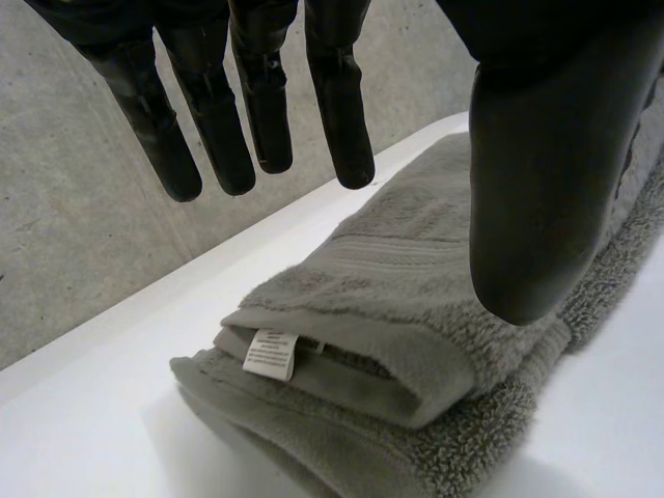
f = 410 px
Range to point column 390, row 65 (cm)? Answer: 86.0 cm.
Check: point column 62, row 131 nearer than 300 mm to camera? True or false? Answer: False.
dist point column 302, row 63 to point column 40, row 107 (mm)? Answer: 415 mm.
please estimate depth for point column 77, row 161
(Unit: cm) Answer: 53.8 cm.
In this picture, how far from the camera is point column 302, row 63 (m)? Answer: 0.732 m.
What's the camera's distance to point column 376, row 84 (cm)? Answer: 83.9 cm.
